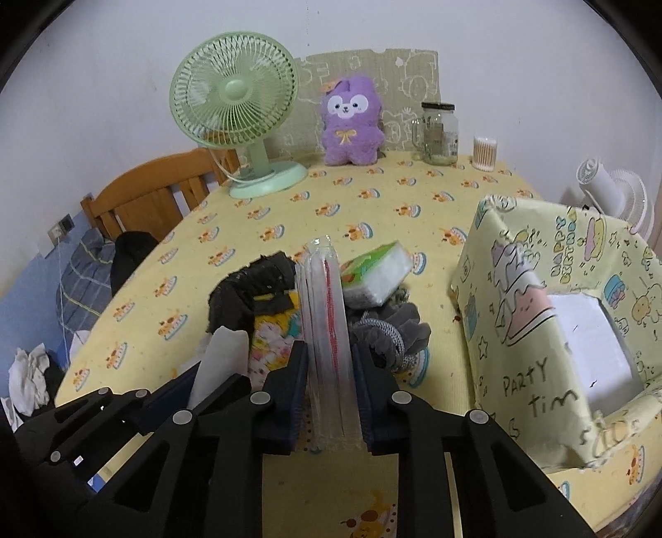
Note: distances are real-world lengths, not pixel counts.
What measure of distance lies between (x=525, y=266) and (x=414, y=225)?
222 millimetres

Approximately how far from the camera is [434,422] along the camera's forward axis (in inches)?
2.55

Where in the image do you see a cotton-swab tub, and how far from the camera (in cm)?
(484,152), 41.2 cm

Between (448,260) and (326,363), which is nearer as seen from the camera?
(326,363)

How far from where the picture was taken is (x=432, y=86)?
427mm

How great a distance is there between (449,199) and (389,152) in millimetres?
296

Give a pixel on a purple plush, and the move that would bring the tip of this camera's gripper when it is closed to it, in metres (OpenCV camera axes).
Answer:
(352, 119), offset (0.046, -0.377, 0.316)

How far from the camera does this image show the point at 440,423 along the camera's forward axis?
67 millimetres

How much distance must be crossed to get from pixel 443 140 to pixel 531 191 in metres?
0.21

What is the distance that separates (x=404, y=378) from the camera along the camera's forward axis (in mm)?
164

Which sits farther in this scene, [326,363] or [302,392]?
[326,363]

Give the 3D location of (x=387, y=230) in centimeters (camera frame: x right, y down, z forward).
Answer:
(7.1, -6.6, 29.8)

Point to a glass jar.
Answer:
(441, 132)

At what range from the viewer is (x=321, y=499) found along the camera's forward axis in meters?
0.11

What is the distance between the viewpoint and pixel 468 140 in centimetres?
49.7

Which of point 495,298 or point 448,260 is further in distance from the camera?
point 448,260

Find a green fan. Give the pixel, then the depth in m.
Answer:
[236,107], 0.305 m

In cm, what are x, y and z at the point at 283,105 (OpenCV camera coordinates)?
(-7.8, -30.5, 35.0)

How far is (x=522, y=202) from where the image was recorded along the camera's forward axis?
0.421 ft

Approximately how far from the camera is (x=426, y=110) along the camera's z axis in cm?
40.0

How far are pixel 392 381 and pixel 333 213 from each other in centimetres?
29.4

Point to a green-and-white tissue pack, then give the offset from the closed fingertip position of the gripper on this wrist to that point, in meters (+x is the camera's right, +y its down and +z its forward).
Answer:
(377, 277), offset (0.029, -0.042, 0.029)
